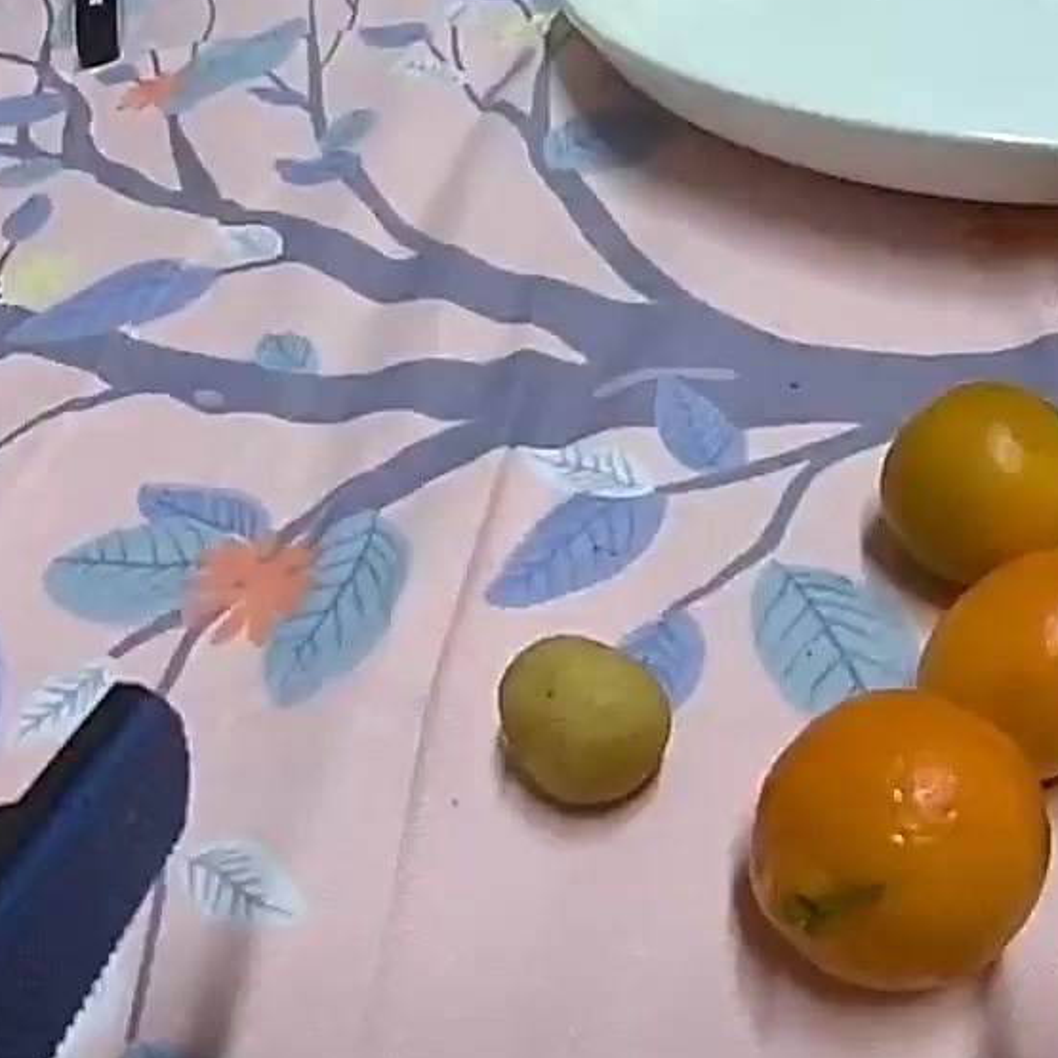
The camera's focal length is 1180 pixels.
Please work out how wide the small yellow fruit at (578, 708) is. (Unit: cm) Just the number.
2.6
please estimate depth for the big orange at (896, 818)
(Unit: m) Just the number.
0.132
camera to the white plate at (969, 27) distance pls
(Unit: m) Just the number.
0.371
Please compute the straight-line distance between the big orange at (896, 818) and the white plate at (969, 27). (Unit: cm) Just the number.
29.9
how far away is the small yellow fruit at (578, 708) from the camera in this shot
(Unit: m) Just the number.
0.165
